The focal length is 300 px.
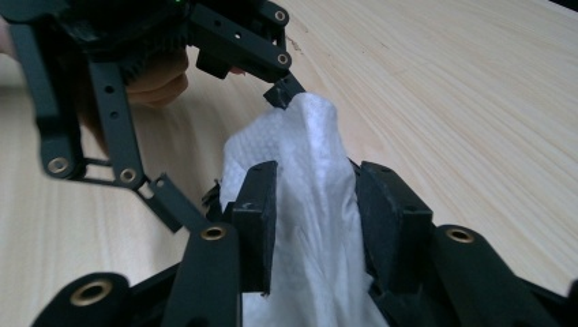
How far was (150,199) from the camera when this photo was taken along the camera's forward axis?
0.12m

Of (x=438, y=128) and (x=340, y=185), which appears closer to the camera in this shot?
(x=340, y=185)

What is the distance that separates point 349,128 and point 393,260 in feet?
0.49

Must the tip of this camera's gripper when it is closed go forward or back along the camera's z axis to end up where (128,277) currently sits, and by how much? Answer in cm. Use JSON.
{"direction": "forward", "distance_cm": 3.2}

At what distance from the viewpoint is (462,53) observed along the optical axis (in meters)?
0.28

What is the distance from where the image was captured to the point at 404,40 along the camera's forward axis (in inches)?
11.67

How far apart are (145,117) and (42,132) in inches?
4.70

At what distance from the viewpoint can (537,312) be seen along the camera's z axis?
46 millimetres

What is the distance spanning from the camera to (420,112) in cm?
22.6

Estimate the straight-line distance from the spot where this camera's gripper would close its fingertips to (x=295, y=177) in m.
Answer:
0.02

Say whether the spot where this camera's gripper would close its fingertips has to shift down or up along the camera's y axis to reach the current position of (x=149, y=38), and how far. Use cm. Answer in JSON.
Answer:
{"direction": "up", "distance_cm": 6.0}

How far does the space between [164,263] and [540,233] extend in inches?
7.94

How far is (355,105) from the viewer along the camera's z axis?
0.752ft

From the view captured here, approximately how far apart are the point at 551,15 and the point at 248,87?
36.4cm

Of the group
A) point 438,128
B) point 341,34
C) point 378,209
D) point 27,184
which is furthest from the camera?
point 341,34

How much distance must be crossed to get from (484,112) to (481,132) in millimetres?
25

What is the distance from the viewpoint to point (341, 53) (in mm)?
277

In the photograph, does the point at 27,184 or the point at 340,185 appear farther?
the point at 27,184

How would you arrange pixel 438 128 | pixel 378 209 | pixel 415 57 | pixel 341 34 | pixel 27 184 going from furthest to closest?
pixel 341 34 → pixel 415 57 → pixel 438 128 → pixel 27 184 → pixel 378 209

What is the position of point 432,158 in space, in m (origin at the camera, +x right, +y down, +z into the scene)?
(0.095, -0.003, 0.196)

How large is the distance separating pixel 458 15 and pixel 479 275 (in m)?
0.37

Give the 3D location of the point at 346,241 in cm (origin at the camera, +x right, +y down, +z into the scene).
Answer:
(1.8, 2.4, 9.2)

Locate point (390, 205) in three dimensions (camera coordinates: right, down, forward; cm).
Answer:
(2.6, 1.0, 7.4)

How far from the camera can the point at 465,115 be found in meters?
0.22

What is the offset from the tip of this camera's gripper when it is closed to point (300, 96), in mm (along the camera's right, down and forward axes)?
(-4, -32, 2)

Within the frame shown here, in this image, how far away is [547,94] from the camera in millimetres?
242
